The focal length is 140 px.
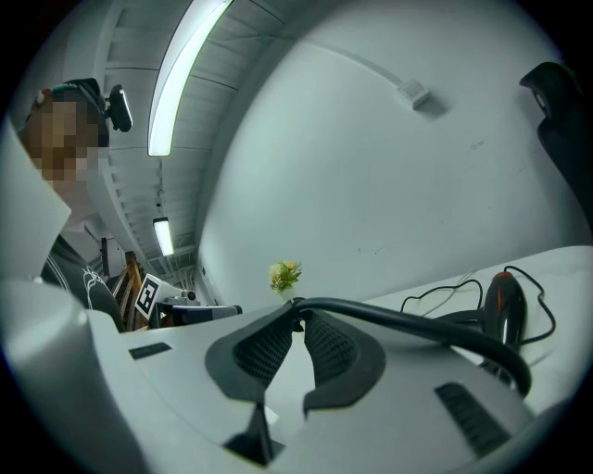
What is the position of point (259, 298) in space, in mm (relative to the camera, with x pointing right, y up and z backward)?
(-359, -586, -1234)

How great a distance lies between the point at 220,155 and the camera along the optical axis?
4.038 feet

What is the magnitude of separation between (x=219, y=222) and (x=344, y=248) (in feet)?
4.782

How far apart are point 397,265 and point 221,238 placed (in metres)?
1.674

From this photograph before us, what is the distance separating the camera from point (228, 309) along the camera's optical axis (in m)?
0.175

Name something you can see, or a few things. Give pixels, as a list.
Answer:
- dryer (505, 301)
- black cord (408, 320)

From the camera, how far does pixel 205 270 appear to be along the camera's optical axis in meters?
2.665

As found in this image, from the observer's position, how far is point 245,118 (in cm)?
87.1

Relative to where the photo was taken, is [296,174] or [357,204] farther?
[296,174]

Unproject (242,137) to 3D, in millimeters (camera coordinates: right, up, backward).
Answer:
(-441, 787, -931)

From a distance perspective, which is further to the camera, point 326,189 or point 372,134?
point 326,189

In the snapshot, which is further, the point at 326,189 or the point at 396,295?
the point at 326,189

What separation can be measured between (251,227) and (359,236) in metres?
0.797

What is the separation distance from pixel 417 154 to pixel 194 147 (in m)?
1.980

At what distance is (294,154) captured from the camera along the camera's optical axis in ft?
2.187

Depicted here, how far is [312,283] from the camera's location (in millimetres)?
769

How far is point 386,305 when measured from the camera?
43.4 centimetres

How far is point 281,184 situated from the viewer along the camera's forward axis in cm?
76.9
